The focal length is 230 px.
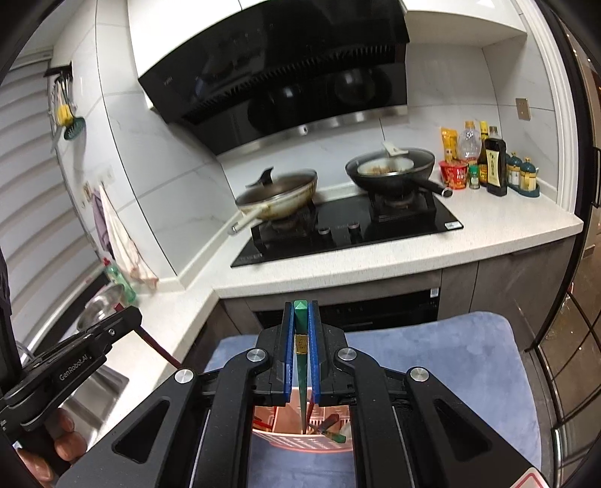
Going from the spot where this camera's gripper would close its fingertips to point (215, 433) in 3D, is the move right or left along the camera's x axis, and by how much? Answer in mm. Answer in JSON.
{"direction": "left", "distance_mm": 23}

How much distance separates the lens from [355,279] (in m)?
0.582

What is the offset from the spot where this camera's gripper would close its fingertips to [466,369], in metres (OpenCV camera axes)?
(0.292, 0.172, 0.170)

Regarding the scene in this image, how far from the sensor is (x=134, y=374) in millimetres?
429

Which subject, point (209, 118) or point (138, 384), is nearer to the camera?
point (138, 384)

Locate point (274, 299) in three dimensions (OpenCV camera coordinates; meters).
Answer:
(-0.081, 0.141, 0.683)

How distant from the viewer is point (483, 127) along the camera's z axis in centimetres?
60.5

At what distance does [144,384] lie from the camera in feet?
1.303

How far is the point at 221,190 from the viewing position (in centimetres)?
105.5

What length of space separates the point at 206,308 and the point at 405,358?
549mm

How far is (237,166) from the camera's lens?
42.30 inches

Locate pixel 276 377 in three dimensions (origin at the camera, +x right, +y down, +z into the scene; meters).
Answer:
(-0.009, 0.042, 0.070)

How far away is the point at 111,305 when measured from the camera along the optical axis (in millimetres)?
577

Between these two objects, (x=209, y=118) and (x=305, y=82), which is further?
(x=209, y=118)

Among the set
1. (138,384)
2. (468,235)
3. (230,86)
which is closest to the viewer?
(138,384)

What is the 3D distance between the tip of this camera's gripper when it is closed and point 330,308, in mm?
568

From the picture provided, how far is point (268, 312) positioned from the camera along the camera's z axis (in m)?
0.728

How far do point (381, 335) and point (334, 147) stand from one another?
32.24 inches

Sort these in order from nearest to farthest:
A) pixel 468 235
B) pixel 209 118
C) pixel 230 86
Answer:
pixel 468 235
pixel 230 86
pixel 209 118

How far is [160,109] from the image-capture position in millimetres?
625

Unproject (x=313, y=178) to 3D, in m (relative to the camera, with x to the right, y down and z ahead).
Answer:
(0.040, -0.259, 0.783)

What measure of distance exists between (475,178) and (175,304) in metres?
1.223

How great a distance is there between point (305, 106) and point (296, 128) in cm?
11.2

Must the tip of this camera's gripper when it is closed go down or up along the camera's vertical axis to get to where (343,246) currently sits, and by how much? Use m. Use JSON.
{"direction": "up", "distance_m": 0.054}

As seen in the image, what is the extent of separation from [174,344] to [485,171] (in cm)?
123.1

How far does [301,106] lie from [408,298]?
78.3cm

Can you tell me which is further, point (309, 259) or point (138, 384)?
point (309, 259)
